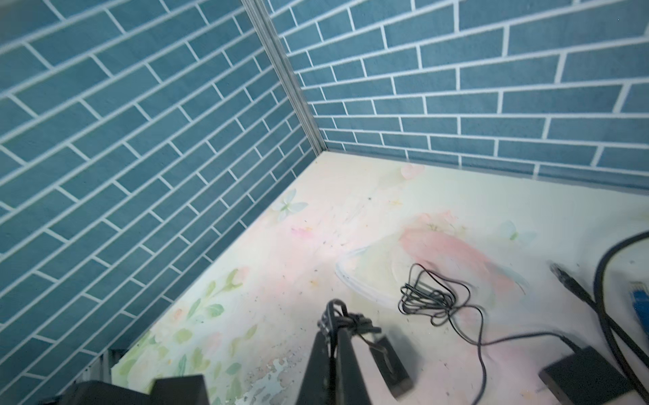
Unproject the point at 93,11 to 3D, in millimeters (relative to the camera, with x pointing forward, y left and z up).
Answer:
(386, 400, 317)

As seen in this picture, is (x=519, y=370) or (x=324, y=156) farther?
(x=324, y=156)

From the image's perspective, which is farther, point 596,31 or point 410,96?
point 410,96

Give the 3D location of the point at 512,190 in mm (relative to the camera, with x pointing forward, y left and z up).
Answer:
(382, -305, 35)

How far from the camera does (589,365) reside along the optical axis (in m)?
0.207

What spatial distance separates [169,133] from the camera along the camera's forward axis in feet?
1.631

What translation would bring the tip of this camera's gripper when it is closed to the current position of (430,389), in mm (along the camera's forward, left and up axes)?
(165, -115, -138)

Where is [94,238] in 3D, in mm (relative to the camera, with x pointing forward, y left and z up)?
(456, 473, -48)

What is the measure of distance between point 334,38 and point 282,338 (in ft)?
1.816

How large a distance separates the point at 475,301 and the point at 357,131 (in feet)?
1.548

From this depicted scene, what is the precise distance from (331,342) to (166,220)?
23.21 inches

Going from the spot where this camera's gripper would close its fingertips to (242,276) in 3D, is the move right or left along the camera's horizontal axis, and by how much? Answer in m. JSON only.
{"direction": "left", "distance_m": 0.191}

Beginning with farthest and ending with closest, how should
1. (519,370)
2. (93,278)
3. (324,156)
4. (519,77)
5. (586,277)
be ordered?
(324,156) → (93,278) → (519,77) → (586,277) → (519,370)

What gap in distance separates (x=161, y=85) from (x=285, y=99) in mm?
301

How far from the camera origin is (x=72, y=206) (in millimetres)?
424

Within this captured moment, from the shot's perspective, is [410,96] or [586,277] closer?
[586,277]

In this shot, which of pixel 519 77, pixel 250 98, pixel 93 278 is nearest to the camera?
pixel 519 77

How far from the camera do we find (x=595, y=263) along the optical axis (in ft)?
0.904

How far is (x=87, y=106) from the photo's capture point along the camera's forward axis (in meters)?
0.407

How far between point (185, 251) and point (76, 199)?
0.720 feet

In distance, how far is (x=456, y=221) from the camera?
384 mm

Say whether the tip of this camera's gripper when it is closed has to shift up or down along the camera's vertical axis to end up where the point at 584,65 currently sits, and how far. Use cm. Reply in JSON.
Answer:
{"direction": "up", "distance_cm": 22.0}

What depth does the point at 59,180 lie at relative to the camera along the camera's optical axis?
40.6 cm

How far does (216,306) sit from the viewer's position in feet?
1.556

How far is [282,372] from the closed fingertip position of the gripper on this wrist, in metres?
0.302

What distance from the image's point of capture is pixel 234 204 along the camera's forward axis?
63.8 centimetres

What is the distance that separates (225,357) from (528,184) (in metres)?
0.578
